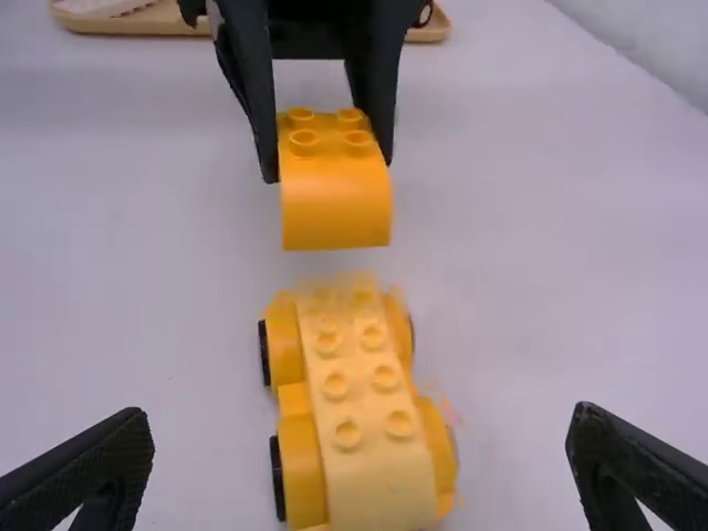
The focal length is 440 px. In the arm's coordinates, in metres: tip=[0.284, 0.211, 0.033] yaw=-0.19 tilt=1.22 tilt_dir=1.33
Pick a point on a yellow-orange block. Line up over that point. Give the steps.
Yellow-orange block: at (337, 204)
Spot straight below the gripper: (344, 483)
Offset right in the image ≈ -0.007 m
Offset up in the image ≈ 0.057 m
Image right, in the arm's axes = (cos(yaw), sin(yaw)) = (cos(-0.19), sin(-0.19)) = (0.982, -0.189)
Image up, in the arm's axes = (-sin(yaw), cos(yaw)) = (0.189, 0.982)
Move = offset right × image right + offset up × image up = -0.007 × (0.982, -0.189) + 0.057 × (0.189, 0.982) = (0.004, 0.057) m
Goal = tip + move = (0.284, 0.211) + (0.004, 0.057) = (0.288, 0.268) m
Distance to move = √(0.004² + 0.057²) = 0.057 m
Lined up before the move (within 0.02 m)? 0.057 ≥ 0.02, so no
